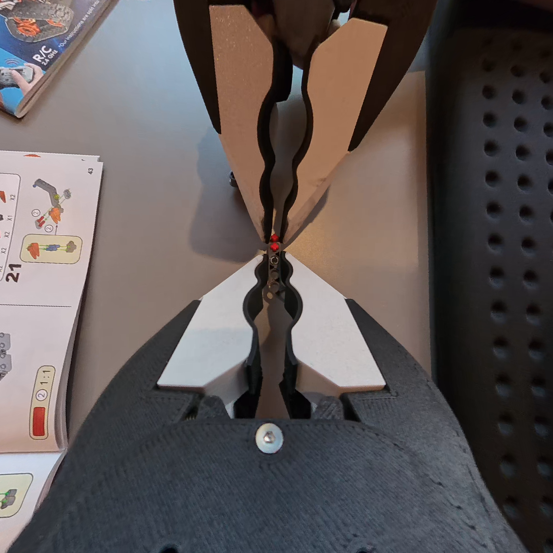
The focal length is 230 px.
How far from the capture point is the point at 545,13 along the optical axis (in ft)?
0.571

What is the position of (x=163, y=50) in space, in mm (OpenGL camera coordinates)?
(-84, 167, -171)

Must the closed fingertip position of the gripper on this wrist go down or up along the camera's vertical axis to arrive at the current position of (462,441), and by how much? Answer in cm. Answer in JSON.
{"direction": "down", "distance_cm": 5.2}

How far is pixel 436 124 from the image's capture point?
0.565 feet

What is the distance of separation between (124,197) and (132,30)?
0.421 ft

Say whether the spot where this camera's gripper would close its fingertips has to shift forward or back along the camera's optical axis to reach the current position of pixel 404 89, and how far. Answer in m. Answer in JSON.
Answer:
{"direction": "forward", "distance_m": 0.030}

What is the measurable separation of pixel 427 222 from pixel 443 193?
0.021m

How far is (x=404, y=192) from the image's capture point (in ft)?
0.568

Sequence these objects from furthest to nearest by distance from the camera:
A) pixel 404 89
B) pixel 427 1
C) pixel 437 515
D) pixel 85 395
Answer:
pixel 404 89 → pixel 85 395 → pixel 427 1 → pixel 437 515

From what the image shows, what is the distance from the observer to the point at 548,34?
0.172 m

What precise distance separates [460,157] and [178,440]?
21.6cm

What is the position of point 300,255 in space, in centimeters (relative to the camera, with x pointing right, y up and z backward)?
(1.7, 1.5, -16.2)

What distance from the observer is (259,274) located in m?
0.116

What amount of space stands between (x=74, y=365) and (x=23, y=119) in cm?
16.9

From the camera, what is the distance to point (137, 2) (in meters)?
0.174

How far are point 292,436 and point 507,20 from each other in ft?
0.994

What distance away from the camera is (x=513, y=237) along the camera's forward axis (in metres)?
0.151

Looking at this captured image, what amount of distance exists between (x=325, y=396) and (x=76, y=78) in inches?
9.93

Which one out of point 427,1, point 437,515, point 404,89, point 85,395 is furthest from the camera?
point 404,89

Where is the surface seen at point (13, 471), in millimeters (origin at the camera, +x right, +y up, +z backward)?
(-142, -105, -126)

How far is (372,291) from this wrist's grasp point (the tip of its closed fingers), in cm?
7.3

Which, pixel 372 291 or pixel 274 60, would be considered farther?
pixel 372 291

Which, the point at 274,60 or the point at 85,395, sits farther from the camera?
the point at 85,395

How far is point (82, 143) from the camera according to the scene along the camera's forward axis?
15.9 cm

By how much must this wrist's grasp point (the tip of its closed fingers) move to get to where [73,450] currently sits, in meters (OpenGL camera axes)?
(-0.046, -0.054, 0.100)

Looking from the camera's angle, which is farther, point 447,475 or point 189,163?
point 189,163

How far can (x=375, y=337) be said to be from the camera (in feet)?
0.257
